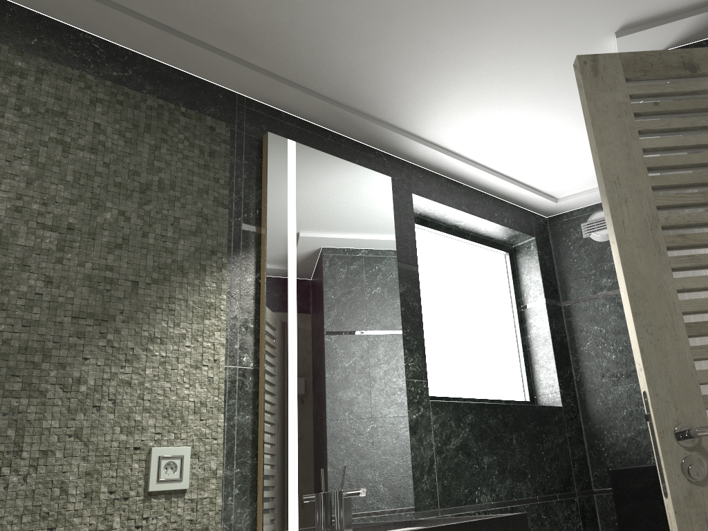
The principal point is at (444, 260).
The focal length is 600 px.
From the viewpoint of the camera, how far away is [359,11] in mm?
2237

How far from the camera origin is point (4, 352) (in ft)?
5.55

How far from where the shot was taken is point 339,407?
7.76 ft

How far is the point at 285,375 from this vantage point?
224cm

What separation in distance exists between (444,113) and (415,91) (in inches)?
8.9

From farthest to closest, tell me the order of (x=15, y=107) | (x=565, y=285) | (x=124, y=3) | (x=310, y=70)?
(x=565, y=285) > (x=310, y=70) > (x=124, y=3) > (x=15, y=107)

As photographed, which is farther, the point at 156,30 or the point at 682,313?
the point at 156,30

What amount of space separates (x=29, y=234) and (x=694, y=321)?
1973 millimetres

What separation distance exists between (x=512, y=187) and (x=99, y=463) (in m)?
2.55

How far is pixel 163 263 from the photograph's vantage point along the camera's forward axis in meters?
2.09

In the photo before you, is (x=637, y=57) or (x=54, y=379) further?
(x=637, y=57)

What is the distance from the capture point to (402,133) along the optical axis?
2.99 metres

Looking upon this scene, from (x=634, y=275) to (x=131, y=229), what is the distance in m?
1.64

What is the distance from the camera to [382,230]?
284 cm

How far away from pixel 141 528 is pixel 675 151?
1.98 meters

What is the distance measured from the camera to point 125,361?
1909 millimetres

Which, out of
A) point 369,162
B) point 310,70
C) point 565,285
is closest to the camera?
point 310,70

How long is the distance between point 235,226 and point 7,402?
94 centimetres

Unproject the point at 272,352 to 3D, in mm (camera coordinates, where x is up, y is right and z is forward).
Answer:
(-337, -638, 2232)

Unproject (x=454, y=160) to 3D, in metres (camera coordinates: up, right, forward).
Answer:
(0.54, 0.05, 3.25)

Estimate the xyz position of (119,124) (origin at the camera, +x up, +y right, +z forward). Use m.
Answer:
(0.48, -1.15, 2.14)

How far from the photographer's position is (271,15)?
2.22 meters

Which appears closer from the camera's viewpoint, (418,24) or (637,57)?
(637,57)
